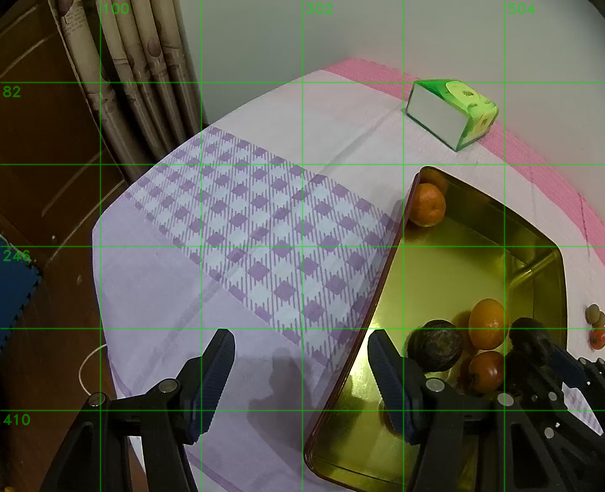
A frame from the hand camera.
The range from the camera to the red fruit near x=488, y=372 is 5.2 inches.
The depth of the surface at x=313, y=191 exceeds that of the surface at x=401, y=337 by 2.6 inches.
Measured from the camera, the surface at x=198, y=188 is 9.5 inches away.
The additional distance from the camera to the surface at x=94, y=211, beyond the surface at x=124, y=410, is 34.0 inches.
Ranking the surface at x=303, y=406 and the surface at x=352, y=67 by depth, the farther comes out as the surface at x=352, y=67.
